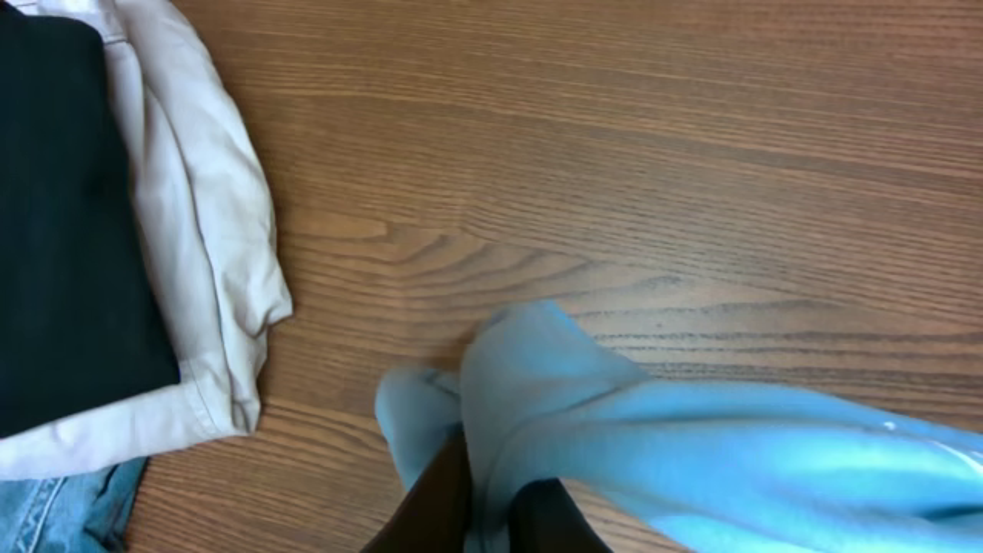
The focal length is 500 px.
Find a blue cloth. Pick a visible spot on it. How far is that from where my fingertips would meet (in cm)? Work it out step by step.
Where the fingertips would meet: pixel (488, 454), depth ≈ 9.5 cm
Blue cloth: pixel (834, 469), depth ≈ 26.2 cm
Forward = object depth − fingertip depth = 26.2 − 9.5 = 16.7 cm
Right of the fingertips ≈ 18.2 cm
Down from the fingertips ≈ 6.8 cm
Distance = √(forward² + right² + down²) = √(16.7² + 18.2² + 6.8²) = 25.6 cm
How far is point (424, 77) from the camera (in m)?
0.345
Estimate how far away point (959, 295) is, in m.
0.292
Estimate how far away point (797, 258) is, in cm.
30.3
